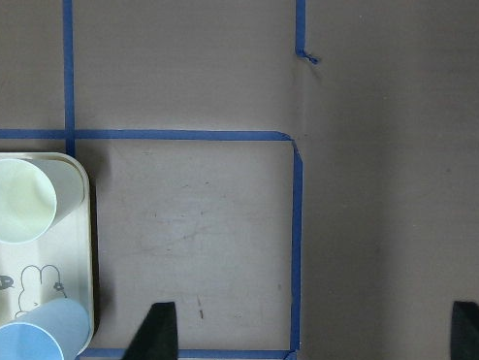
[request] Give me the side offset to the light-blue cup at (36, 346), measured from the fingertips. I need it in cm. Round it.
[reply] left 27 cm
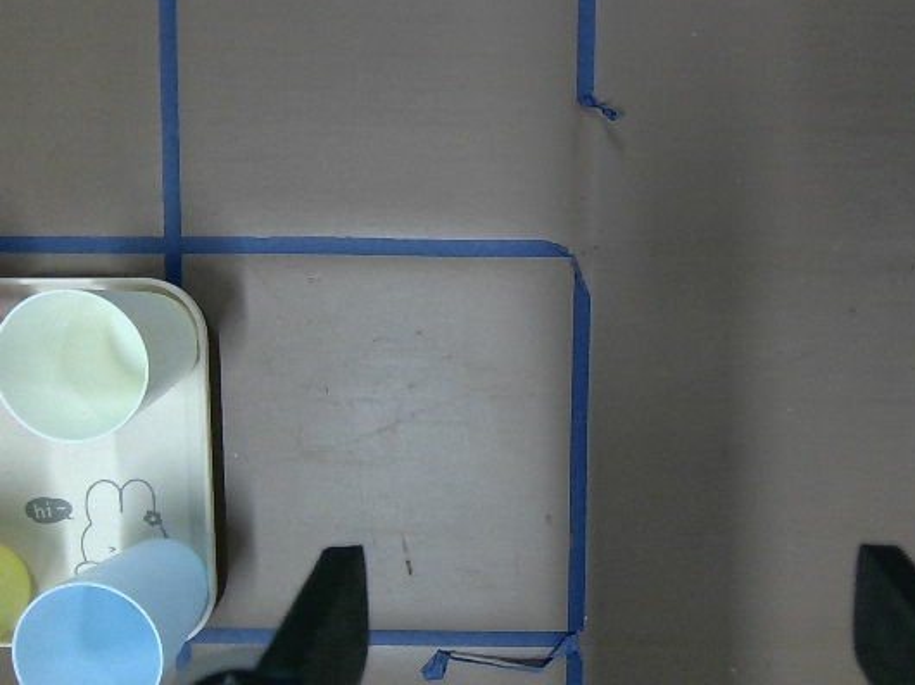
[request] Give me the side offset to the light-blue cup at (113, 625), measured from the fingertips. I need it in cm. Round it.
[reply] left 27 cm
